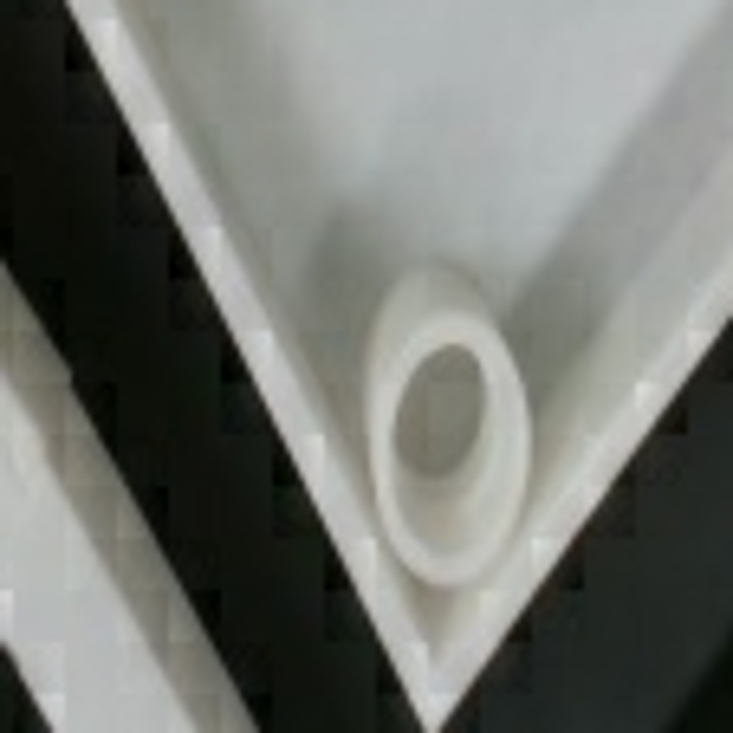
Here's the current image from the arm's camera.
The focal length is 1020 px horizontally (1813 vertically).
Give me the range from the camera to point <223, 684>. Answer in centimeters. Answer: 23.0 centimeters
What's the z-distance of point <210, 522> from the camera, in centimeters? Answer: 23.4 centimeters
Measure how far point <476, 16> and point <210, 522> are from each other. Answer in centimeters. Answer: 8.7 centimeters
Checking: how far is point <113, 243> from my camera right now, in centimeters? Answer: 22.2 centimeters
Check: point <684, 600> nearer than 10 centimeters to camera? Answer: no
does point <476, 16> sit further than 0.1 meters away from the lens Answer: yes
